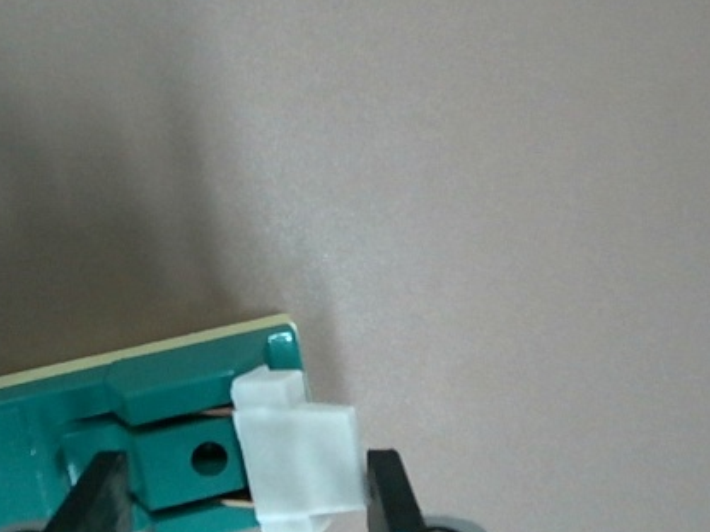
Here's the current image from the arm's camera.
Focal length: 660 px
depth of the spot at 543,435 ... 232 millimeters
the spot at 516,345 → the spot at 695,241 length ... 74 millimeters
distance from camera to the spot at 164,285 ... 198 millimeters
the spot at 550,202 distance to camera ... 226 millimeters
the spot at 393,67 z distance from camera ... 210 millimeters
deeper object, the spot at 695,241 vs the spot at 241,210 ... The spot at 695,241
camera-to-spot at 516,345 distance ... 227 millimeters
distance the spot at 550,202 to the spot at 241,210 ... 102 millimeters
